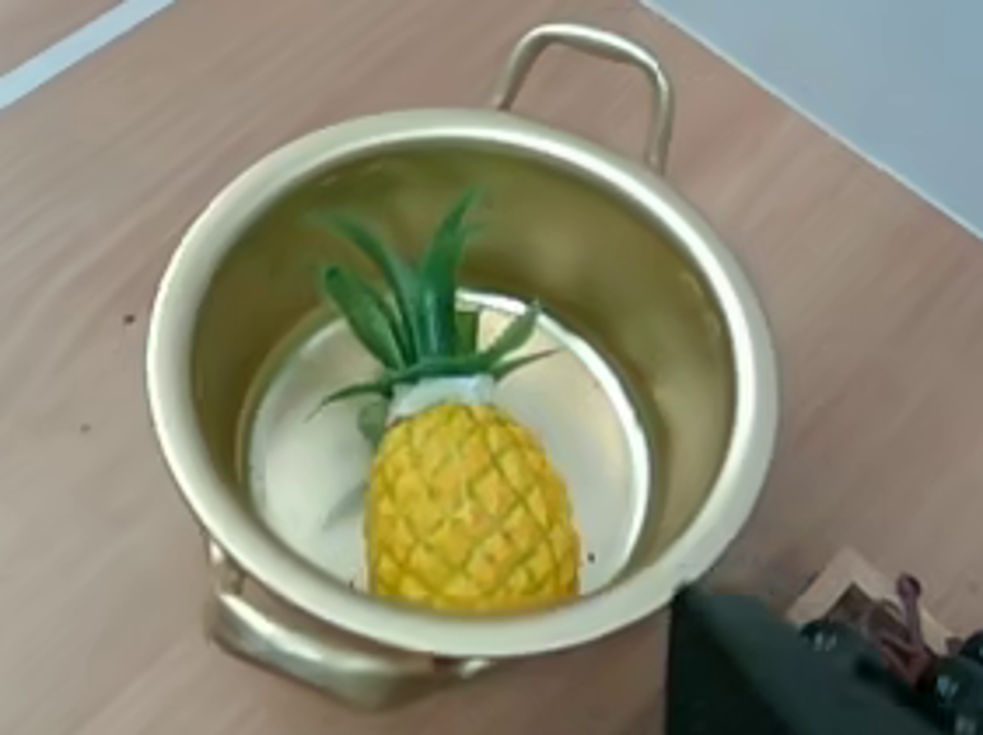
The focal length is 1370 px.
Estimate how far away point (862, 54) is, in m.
0.477
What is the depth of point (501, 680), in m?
0.384
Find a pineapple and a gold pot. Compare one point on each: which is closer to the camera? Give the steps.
Pineapple: at (470, 512), depth ~ 34.6 cm
Gold pot: at (655, 397), depth ~ 41.4 cm
Compare the depths: 34.6 < 41.4
Closer to the camera: pineapple
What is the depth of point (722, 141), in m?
0.504
